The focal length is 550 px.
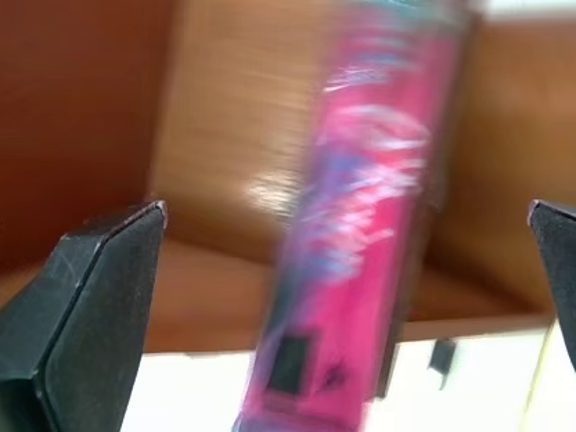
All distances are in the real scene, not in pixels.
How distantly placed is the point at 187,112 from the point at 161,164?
0.032 m

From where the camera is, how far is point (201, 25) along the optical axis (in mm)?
285

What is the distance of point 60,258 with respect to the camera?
77 mm

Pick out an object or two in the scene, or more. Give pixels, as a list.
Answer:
- book [380,135]

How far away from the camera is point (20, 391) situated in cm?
6.2

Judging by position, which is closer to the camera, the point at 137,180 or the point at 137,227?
the point at 137,227

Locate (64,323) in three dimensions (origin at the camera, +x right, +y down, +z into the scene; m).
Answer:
(-0.027, 0.013, 0.067)

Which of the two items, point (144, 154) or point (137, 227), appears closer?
point (137, 227)

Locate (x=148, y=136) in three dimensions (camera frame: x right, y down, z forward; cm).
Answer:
(-7.3, -4.2, 28.8)

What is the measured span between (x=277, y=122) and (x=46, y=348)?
0.766 ft

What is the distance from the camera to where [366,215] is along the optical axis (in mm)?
142

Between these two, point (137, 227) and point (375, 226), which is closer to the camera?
point (137, 227)

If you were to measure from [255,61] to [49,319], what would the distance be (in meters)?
0.236

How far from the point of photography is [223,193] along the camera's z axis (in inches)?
11.71

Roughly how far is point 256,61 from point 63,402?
0.791 feet

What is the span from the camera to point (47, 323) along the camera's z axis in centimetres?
6.7

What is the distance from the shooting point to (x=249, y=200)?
0.969 feet

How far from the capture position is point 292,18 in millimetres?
277
